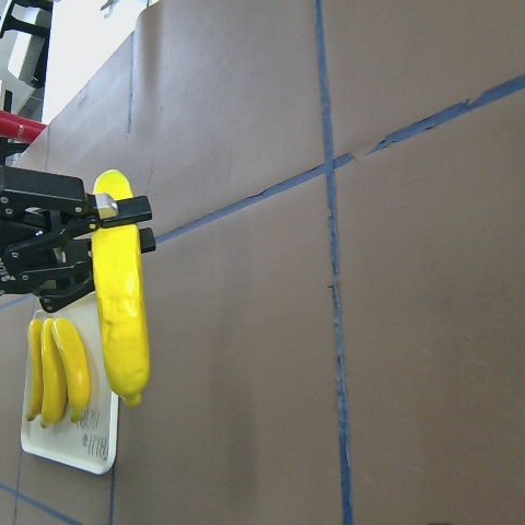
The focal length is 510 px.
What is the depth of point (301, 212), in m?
0.486
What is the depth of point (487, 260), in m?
0.341
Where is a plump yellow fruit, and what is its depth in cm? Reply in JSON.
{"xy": [69, 343], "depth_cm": 83.3}
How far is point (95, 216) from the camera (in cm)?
37.8
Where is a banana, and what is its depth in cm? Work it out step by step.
Location: (35, 325)
Edge pixels: (34, 418), (36, 318)
Size in the image = √((36 - 34)² + (418 - 318)²) = 100 px
Physical size ≈ 18.3 cm
Distance from the camera = focal length · physical size / size in the image = 510 · 18.3 / 100 = 93.3 cm
